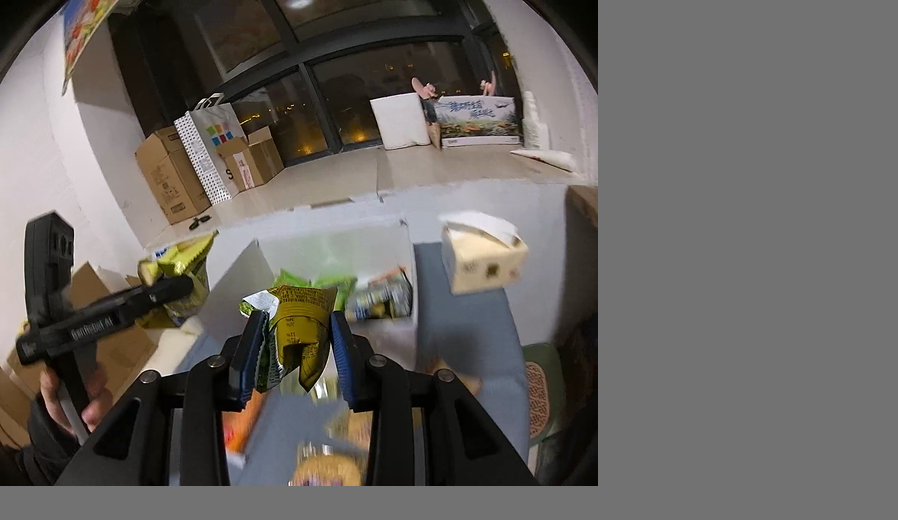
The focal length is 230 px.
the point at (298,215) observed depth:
49.3 cm.
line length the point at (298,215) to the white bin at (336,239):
13.8 cm.
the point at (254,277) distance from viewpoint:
43.9 cm.
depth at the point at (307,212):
48.2 cm.
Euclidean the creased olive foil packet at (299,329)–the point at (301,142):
100.0 cm.
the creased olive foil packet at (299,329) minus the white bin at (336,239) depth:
-28.6 cm.
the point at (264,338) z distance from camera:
10.5 cm.
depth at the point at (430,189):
35.8 cm.
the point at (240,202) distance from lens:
73.2 cm.
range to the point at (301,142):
93.6 cm.
